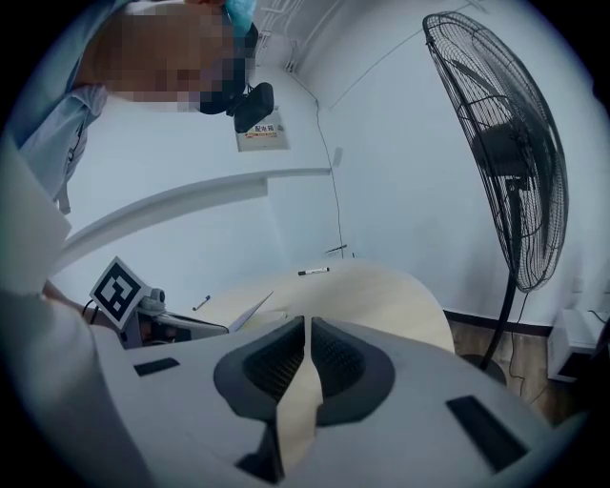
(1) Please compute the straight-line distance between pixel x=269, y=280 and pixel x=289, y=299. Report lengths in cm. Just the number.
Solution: 29.3
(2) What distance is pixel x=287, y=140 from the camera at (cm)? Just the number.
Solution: 119.0
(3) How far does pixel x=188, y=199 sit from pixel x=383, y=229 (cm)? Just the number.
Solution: 164.5
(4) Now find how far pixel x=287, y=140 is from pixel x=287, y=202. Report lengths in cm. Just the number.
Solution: 62.8
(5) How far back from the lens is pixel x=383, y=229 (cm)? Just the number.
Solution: 119.5
